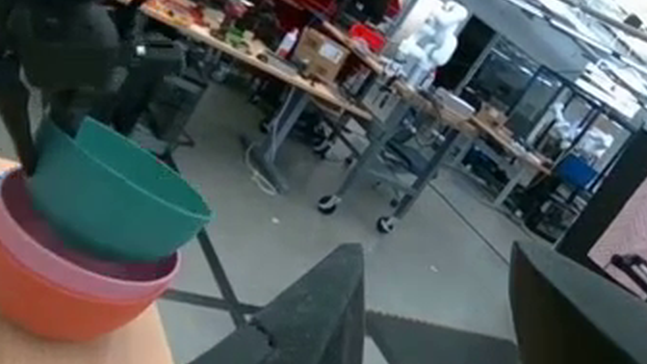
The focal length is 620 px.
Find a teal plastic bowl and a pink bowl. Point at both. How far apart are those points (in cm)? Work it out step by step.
Teal plastic bowl: pixel (116, 203), depth ≈ 42.5 cm
Pink bowl: pixel (108, 280), depth ≈ 43.3 cm
Offset across the image ≈ 5.5 cm
Depth offset = 43.3 - 42.5 = 0.8 cm
Total distance = √(offset across the image² + depth offset²) = √(5.5² + 0.8²) = 5.6 cm
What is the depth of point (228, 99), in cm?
492.1
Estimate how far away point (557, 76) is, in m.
5.313
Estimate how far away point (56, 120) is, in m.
0.429
